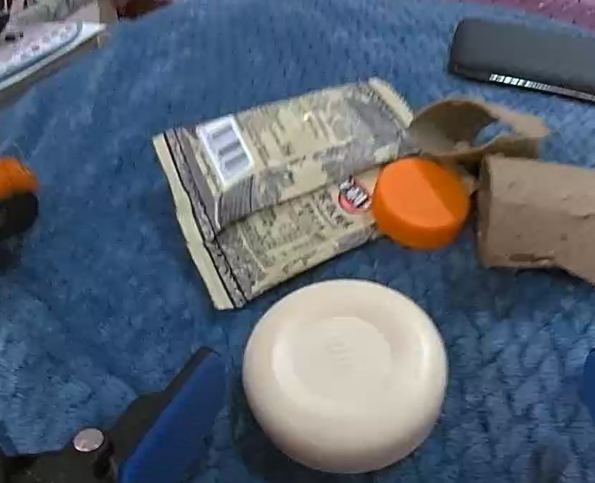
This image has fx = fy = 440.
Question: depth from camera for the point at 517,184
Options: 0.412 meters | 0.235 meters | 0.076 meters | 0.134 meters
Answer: 0.134 meters

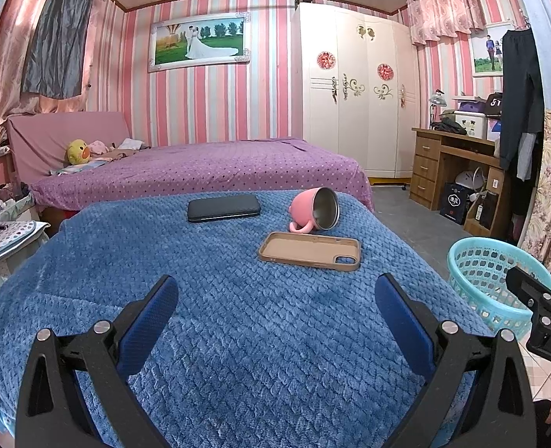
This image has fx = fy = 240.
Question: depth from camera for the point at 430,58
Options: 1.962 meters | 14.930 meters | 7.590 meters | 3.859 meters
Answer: 1.962 meters

